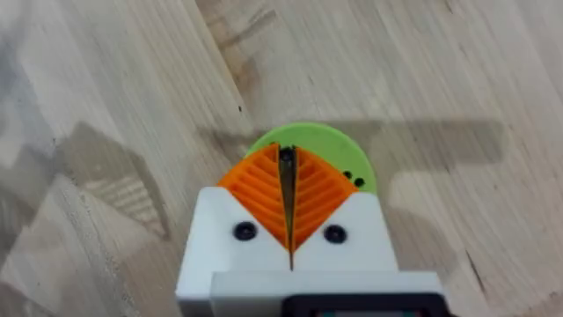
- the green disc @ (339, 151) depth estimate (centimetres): 20
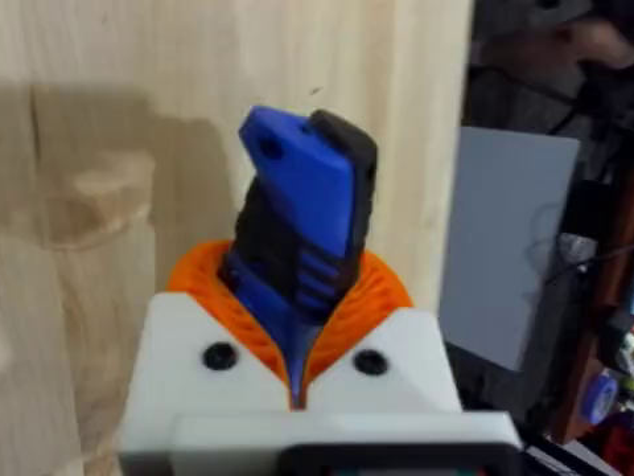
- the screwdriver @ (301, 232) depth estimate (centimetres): 17
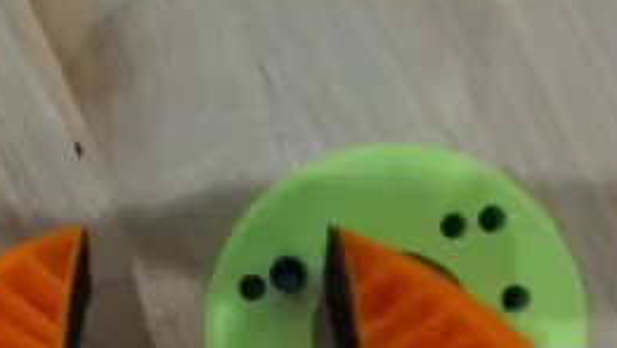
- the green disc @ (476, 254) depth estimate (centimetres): 22
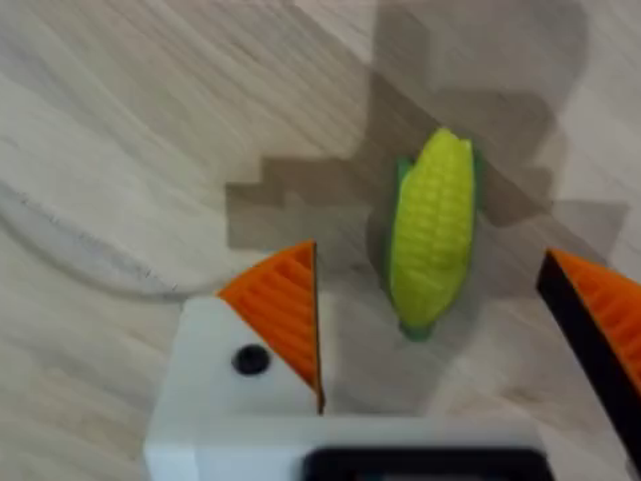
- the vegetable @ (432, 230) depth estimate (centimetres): 20
